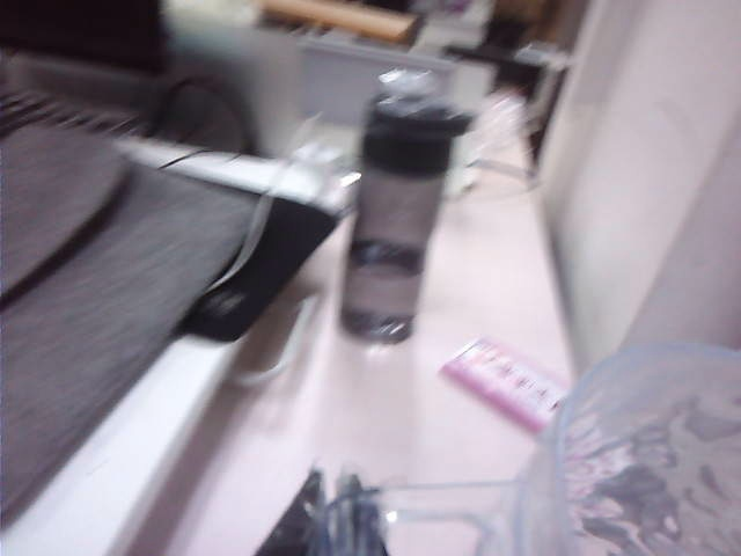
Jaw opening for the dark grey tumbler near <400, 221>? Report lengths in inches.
2.5
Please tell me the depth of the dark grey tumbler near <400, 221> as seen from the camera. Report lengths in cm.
39.2
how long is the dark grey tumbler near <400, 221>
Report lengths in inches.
8.6
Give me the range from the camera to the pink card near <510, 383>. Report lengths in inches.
16.3
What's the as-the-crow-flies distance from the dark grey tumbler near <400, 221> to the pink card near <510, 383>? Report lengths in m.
0.154
